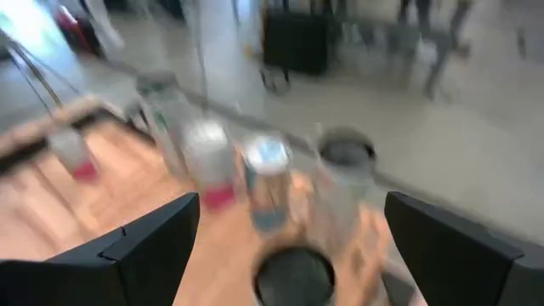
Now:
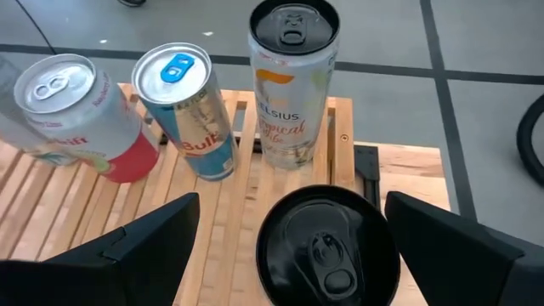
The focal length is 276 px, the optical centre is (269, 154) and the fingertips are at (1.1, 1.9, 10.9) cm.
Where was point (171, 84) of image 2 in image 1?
[262, 159]
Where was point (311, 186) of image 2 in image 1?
[306, 245]
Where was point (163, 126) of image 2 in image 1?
[247, 183]
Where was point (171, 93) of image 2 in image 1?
[260, 165]
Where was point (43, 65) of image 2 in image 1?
[203, 122]
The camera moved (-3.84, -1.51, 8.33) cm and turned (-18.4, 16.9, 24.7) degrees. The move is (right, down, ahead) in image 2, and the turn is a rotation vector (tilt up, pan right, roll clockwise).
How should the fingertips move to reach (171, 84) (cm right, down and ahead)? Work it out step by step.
Same point in image 1: (262, 159)
Lens distortion: small, but there's too little parallax to triangulate reliably
Depth ≈ 17.4 cm
Right of the camera = (x - centre x) × depth / focal length = (171 - 269) × 17.4 / 276 = -6.2 cm
Down from the camera = (y - centre y) × depth / focal length = (84 - 154) × 17.4 / 276 = -4.4 cm
From the fingertips = (right, down, depth) - fingertips = (-6.2, -4.4, 17.4) - (1.1, 1.9, 10.9) = (-7.3, -6.3, 6.5) cm
Between the fingers? no
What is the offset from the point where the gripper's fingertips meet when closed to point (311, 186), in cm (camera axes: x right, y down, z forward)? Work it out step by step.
Same point in image 1: (306, 245)
Lens distortion: small
Without the rotation = (306, 245) rotated by (18.4, -16.9, -24.7) degrees = (240, 150)
Disparity in x = 240 - 311 = -71 px
Pixels from centre = 240 - 269 = -29 px
Depth = (focal length × move right - pixels from centre × move ahead) / disparity = (276 × (-3.84) - (-29) × 8.33) / (-71) = (-1059.84 - (-241.57)) / (-71) = -818.27 / (-71) = 11.5 cm
Right of the camera = (x - centre x) × depth / focal length = (311 - 269) × 11.5 / 276 = 1.8 cm
Down from the camera = (y - centre y) × depth / focal length = (186 - 154) × 11.5 / 276 = 1.3 cm
From the fingertips = (right, down, depth) - fingertips = (1.8, 1.3, 11.5) - (1.1, 1.9, 10.9) = (0.7, -0.6, 0.6) cm
Between the fingers? maybe
